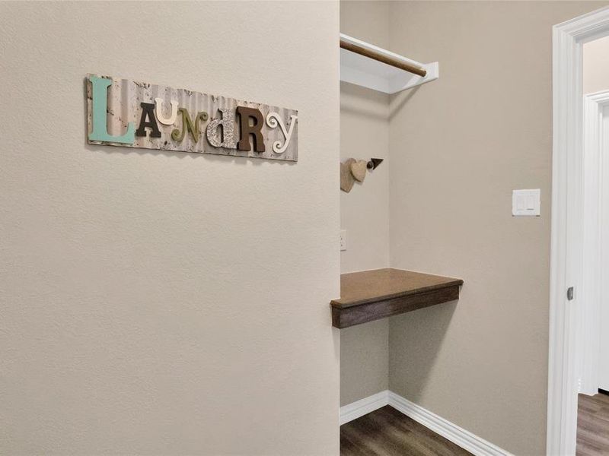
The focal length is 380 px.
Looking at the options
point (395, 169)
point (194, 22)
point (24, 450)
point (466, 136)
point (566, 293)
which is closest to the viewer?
point (24, 450)

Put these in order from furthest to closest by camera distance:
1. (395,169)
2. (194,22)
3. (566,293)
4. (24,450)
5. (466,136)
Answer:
(395,169), (466,136), (566,293), (194,22), (24,450)

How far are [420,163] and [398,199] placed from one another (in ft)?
0.84

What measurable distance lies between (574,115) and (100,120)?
1831 millimetres

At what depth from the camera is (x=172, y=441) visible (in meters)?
1.18

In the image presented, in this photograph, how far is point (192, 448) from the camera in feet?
3.97

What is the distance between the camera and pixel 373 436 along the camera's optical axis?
2.10 meters

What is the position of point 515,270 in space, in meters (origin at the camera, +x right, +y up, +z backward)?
(1.00, -0.20, -1.78)

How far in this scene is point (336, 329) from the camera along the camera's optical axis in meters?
1.55

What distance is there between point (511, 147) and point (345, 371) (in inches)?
59.3

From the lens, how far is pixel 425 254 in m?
2.18

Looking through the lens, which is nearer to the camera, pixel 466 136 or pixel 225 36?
pixel 225 36

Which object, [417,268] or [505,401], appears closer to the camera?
[505,401]

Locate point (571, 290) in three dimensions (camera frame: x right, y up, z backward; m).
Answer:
(1.16, -0.27, -1.64)

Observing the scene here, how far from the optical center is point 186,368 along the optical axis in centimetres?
119

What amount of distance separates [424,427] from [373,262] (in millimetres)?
991

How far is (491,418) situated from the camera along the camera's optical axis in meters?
1.89

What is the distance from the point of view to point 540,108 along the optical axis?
66.0 inches

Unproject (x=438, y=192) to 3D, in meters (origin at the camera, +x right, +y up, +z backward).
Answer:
(0.74, 0.20, -2.10)

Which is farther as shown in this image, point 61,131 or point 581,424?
point 581,424

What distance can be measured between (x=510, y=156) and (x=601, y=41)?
4.99ft

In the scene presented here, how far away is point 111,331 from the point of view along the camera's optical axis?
1.07 metres

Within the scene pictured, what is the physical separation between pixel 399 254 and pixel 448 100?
3.03ft
